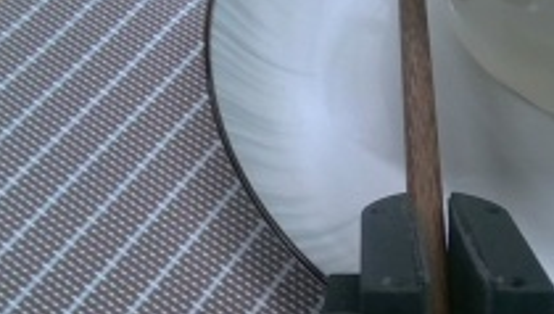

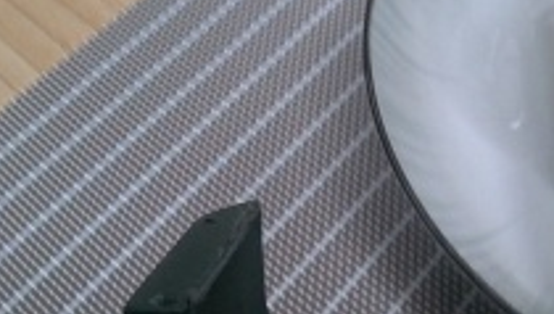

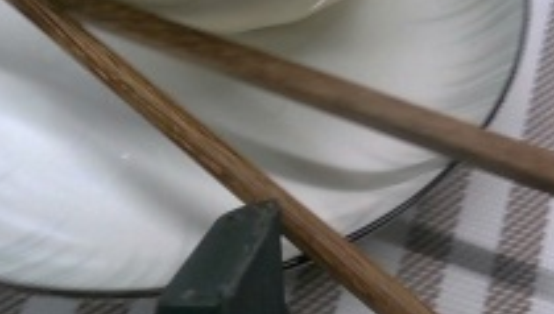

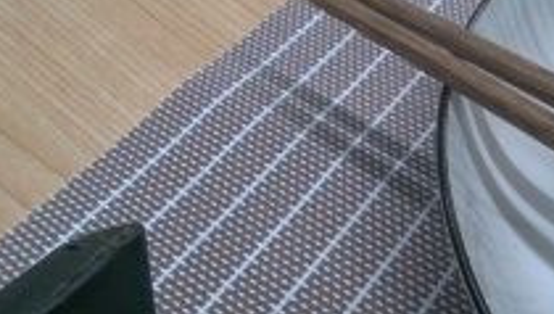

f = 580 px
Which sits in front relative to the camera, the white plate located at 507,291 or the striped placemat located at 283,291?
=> The white plate.
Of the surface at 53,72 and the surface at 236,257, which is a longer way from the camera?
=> The surface at 53,72.
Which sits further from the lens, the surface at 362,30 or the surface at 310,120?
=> The surface at 310,120.
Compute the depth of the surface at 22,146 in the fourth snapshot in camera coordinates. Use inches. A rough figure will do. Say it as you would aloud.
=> Six inches.
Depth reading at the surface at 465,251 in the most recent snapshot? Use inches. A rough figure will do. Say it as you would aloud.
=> Four inches.
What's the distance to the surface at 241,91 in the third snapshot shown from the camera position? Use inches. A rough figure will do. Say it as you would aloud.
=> Six inches.
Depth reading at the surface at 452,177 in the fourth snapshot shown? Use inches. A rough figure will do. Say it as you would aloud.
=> Four inches.
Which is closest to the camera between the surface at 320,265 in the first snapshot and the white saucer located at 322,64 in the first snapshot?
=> The surface at 320,265 in the first snapshot.
